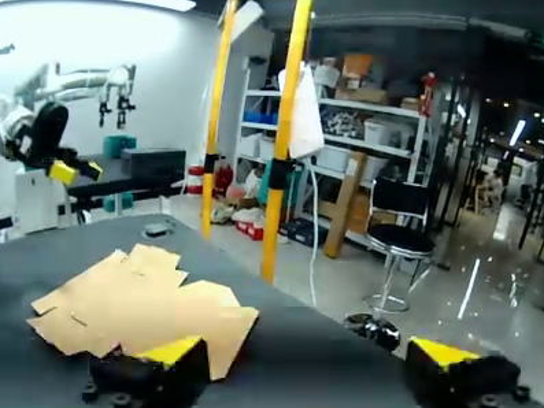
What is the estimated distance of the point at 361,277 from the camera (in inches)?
87.89

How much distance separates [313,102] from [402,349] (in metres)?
1.466

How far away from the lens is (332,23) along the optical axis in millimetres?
3095

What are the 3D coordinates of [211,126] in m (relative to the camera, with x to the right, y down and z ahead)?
(-0.248, -0.316, 1.126)

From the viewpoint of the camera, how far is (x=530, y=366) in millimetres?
1083

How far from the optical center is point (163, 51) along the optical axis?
9.777ft

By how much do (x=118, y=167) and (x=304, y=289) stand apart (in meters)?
1.518

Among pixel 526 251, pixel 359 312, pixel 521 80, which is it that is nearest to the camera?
pixel 359 312

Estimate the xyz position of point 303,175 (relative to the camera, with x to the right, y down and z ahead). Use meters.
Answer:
(0.337, -0.304, 3.088)

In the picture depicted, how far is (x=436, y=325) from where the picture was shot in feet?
5.285

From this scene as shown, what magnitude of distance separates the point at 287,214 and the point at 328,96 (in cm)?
134.9

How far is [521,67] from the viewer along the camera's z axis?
7.061ft

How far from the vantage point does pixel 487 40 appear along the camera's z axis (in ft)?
7.002

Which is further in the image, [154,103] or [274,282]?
[154,103]

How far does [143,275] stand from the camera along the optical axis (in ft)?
1.874

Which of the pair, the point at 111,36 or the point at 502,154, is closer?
the point at 111,36

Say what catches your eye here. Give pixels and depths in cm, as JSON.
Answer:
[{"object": "cardboard box", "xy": [143, 306], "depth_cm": 47.3}]

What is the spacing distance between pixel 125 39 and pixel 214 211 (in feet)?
7.632
